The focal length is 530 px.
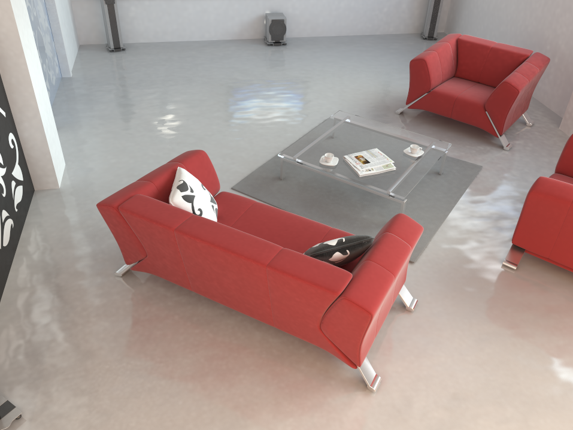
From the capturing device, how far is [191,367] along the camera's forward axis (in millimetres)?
3101

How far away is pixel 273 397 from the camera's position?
116 inches

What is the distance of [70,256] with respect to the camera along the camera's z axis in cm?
385

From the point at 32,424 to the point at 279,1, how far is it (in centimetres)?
650

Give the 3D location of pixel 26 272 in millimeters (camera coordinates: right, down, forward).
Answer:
(-1811, 399, 3698)

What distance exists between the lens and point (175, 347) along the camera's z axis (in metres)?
3.22

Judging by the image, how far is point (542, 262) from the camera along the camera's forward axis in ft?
13.0

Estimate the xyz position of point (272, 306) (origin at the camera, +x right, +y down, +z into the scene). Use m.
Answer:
(-0.08, 0.51, 2.98)

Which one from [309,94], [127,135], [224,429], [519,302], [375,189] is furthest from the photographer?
[309,94]

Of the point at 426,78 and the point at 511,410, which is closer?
the point at 511,410

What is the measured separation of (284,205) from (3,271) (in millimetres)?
2122

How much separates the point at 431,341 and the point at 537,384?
63 centimetres

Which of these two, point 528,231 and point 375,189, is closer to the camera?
point 528,231

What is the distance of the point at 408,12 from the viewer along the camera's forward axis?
810 centimetres

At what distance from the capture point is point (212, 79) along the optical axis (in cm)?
657

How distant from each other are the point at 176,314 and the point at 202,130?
101 inches

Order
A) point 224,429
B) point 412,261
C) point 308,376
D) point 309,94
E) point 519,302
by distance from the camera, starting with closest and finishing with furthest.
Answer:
1. point 224,429
2. point 308,376
3. point 519,302
4. point 412,261
5. point 309,94

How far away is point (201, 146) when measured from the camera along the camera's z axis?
521 centimetres

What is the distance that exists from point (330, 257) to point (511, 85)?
3.19 metres

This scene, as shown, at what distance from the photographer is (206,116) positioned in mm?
5740

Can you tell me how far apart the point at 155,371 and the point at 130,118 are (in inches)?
131

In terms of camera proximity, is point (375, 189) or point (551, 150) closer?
point (375, 189)

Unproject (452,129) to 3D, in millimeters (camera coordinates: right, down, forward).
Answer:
(1784, -921, 5691)
